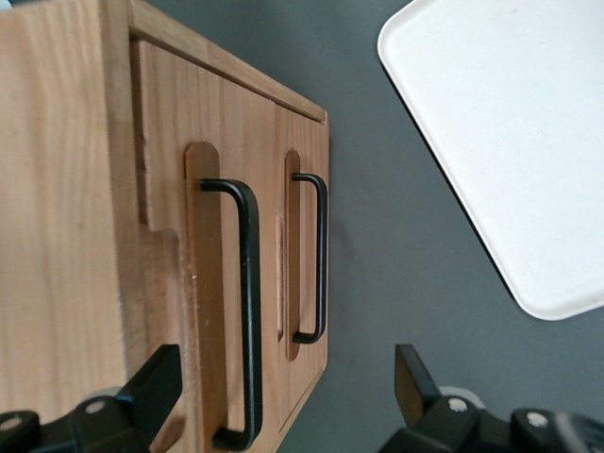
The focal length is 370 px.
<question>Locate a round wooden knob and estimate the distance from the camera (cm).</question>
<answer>Can't see any round wooden knob</answer>
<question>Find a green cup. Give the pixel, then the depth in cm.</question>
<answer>Not visible</answer>
<question>Which is closer to the camera if you compare the matching handle seen at (320, 258) and point (247, 291)?</question>
<answer>point (247, 291)</answer>
